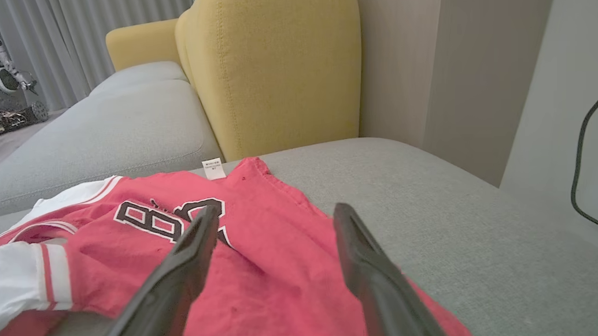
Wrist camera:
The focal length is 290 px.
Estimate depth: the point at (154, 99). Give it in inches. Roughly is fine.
Around 40 inches.

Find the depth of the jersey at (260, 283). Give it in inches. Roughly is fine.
Around 8 inches.

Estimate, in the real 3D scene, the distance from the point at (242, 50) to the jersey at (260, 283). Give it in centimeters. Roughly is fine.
Around 43 centimeters.

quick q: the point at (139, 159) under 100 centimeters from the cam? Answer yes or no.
Yes.

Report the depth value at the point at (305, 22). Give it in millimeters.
Around 527 millimeters.

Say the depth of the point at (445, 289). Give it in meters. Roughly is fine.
Around 0.21 meters.

